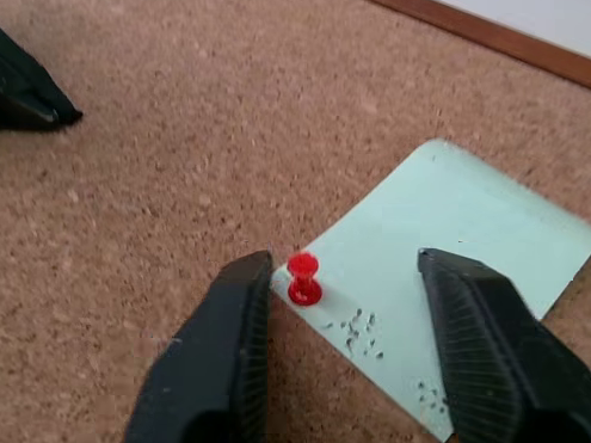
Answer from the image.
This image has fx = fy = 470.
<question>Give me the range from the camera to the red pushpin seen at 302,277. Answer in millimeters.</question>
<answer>About 98 mm.</answer>
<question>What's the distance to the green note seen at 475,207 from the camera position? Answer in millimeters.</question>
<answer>About 124 mm.</answer>
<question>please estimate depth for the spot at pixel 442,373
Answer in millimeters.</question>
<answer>About 93 mm.</answer>
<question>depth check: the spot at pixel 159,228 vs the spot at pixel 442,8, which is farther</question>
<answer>The spot at pixel 442,8.</answer>
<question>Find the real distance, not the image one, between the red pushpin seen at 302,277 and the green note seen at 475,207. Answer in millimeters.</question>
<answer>About 55 mm.</answer>
